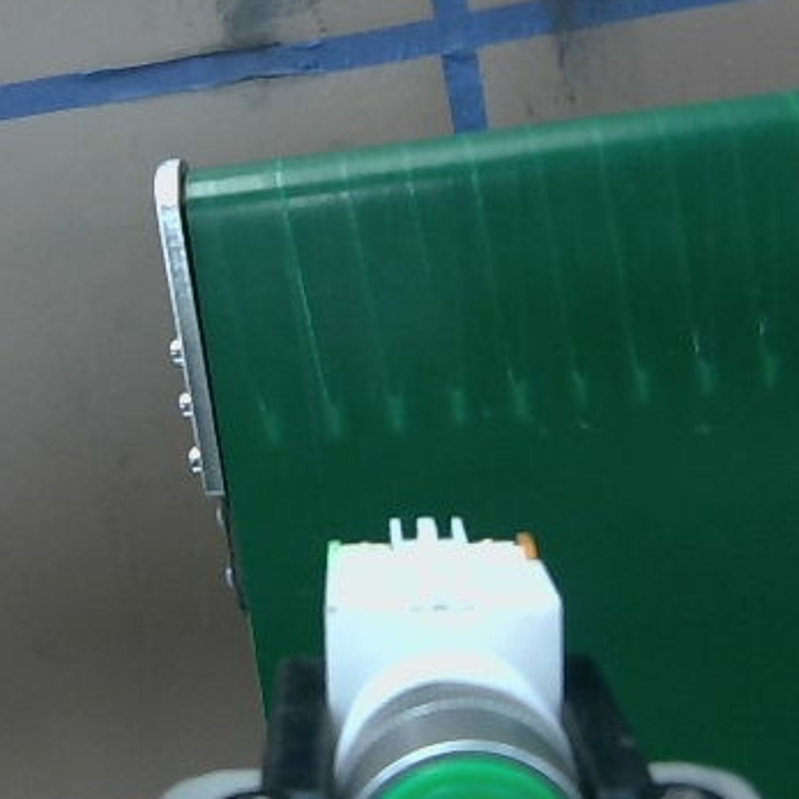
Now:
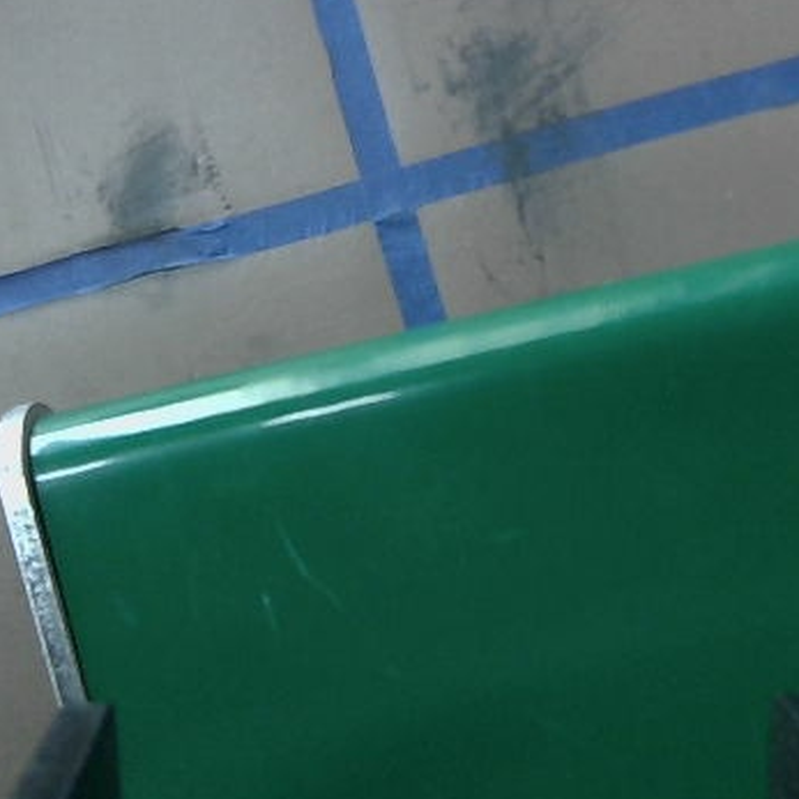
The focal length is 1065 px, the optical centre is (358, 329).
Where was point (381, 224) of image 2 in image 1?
[446, 57]
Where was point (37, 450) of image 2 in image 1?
[189, 194]
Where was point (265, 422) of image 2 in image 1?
[361, 189]
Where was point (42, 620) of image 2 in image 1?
[181, 319]
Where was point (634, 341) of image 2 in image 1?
[647, 153]
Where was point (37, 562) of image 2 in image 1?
[182, 276]
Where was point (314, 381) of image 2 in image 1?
[398, 163]
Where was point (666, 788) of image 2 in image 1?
[626, 485]
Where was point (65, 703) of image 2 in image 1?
[192, 381]
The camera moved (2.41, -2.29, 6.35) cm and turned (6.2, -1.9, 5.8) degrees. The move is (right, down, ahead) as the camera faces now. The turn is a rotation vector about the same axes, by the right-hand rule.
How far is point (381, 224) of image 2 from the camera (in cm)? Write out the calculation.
Same point in image 1: (446, 57)
Lens distortion: small
With the camera's turn undone = (446, 57) rotated by (-6.2, 1.9, -5.8) degrees = (458, 167)
Disparity in x = 458 - 381 = 77 px
Pixels from centre = 458 - 358 = 100 px
Depth = (focal length × move right - pixels from centre × move ahead) / disparity = (1065 × 2.41 - 100 × 6.35) / 77 = (2566.65 - 635) / 77 = 1931.65 / 77 = 25.1 cm
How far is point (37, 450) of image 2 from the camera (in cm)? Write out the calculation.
Same point in image 1: (189, 194)
Lens distortion: small
With the camera's turn undone = (189, 194) rotated by (-6.2, 1.9, -5.8) degrees = (219, 326)
Disparity in x = 219 - 37 = 182 px
Pixels from centre = 219 - 358 = -139 px
Depth = (focal length × move right - pixels from centre × move ahead) / disparity = (1065 × 2.41 - (-139) × 6.35) / 182 = (2566.65 - (-882.65)) / 182 = 3449.3 / 182 = 19.0 cm
